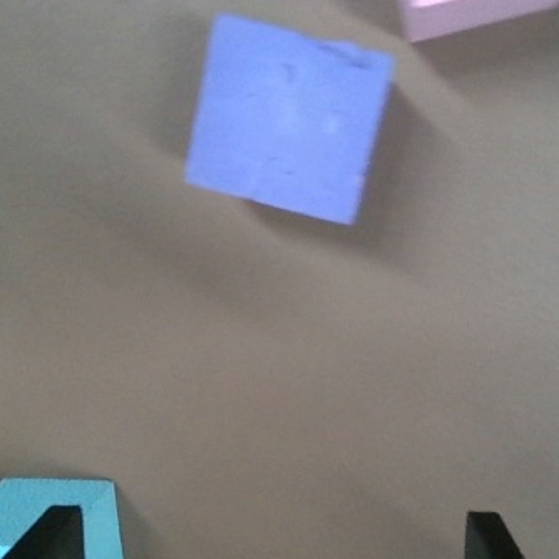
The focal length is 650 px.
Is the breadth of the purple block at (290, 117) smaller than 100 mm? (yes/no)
yes
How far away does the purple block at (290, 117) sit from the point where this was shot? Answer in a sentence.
The purple block at (290, 117) is at a depth of 224 mm.
